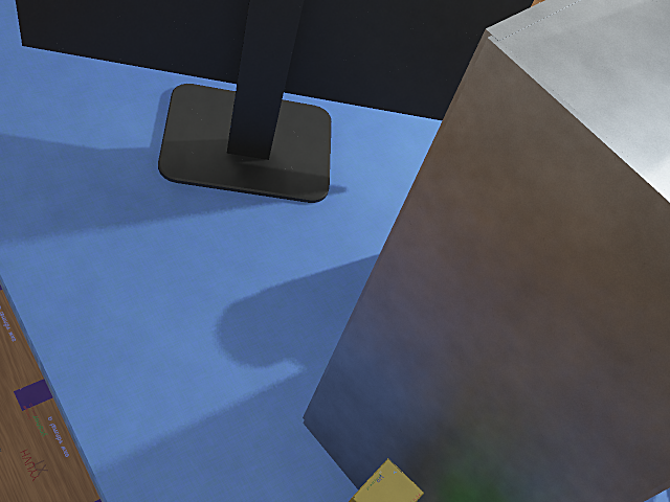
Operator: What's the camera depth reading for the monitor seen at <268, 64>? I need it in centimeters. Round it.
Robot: About 89cm.
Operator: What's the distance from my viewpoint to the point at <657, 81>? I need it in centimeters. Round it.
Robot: About 41cm.
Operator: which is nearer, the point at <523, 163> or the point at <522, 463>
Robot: The point at <523, 163>.
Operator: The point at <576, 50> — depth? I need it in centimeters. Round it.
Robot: About 41cm.
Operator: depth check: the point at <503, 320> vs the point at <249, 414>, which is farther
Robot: The point at <249, 414>.
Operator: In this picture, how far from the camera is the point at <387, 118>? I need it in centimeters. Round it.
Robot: About 113cm.
